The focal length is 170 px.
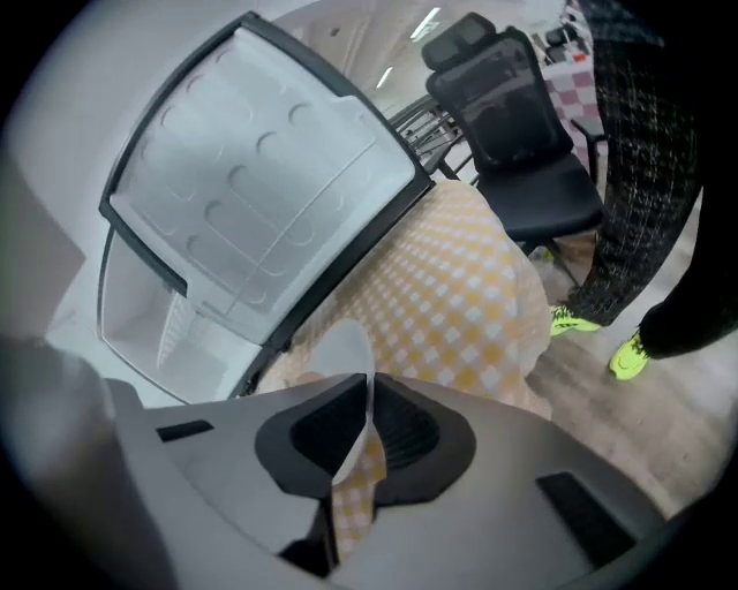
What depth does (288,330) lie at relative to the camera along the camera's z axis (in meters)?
0.27

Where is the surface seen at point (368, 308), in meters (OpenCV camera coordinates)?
(-0.002, 0.023, 0.213)

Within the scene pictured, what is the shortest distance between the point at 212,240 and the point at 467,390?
0.33 metres

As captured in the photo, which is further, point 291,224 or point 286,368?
point 286,368

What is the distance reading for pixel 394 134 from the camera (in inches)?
6.45

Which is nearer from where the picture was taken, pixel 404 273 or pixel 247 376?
pixel 404 273

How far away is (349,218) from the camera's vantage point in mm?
221

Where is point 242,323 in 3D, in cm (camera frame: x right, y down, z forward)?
(-18.4, 4.9, 21.7)

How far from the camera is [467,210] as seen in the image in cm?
18.3

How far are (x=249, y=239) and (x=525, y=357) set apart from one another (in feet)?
1.03

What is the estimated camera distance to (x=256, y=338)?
0.22m

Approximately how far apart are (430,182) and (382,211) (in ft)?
0.37

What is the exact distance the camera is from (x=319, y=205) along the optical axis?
222 mm

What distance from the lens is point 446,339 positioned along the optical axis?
4.67 inches

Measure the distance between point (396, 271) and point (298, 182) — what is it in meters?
0.18

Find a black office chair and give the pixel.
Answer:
[518, 127]

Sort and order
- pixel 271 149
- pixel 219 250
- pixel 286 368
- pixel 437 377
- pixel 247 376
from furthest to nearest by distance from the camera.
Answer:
pixel 247 376
pixel 286 368
pixel 219 250
pixel 271 149
pixel 437 377

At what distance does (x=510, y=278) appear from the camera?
0.11m
